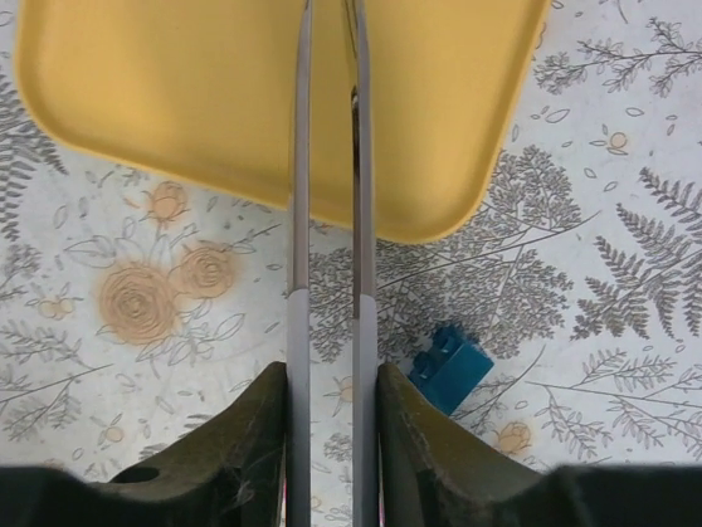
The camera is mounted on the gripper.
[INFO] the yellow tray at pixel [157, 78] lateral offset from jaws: 8.1 cm left
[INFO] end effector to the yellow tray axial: 16.0 cm
